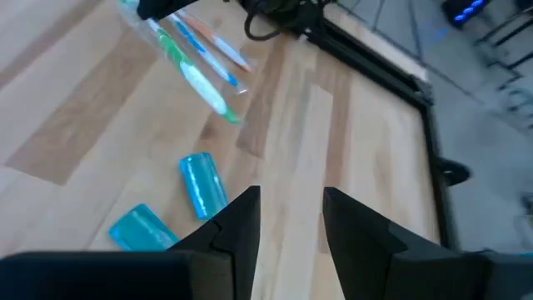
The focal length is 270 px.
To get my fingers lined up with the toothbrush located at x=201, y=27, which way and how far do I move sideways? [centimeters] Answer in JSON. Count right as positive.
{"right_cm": -10.7}
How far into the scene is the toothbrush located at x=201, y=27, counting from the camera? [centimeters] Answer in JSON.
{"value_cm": 39.6}
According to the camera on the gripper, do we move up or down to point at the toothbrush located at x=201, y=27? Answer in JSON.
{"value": "up"}
